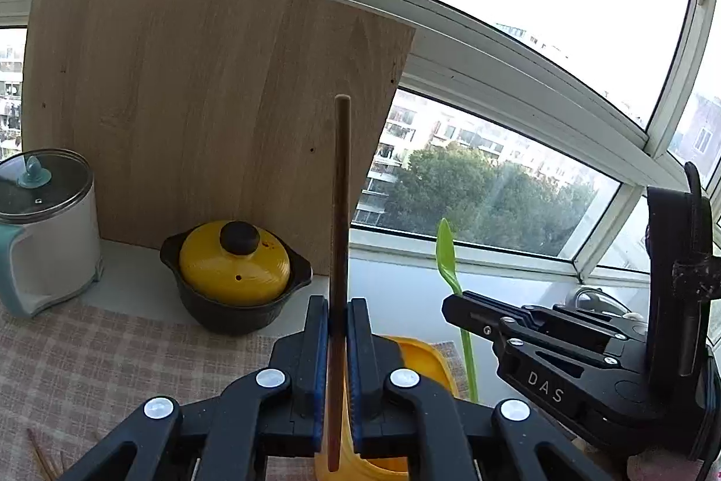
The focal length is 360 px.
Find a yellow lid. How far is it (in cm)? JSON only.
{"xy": [234, 262], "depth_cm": 41.3}
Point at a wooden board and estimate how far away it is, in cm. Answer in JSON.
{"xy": [195, 89], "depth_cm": 42.0}
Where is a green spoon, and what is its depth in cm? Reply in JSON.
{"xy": [444, 236], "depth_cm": 22.1}
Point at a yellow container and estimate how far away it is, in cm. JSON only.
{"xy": [360, 478], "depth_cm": 23.2}
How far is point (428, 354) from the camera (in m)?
0.334
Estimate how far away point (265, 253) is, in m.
0.448
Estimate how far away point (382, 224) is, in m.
0.719
